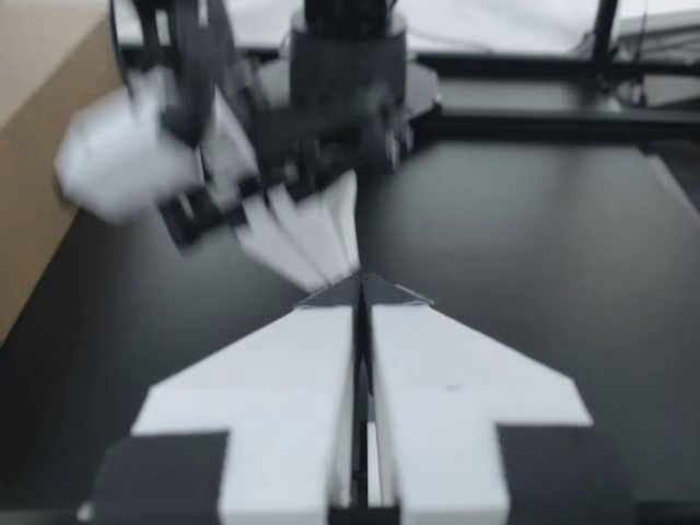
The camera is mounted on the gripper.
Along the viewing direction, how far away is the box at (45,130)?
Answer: 51.5 centimeters
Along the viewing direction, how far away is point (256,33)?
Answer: 91.9 centimeters
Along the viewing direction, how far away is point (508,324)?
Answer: 49.8 centimeters
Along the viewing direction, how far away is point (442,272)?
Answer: 54.2 centimeters
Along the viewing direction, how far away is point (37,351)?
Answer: 46.0 centimeters
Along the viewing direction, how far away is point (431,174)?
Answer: 65.7 centimeters
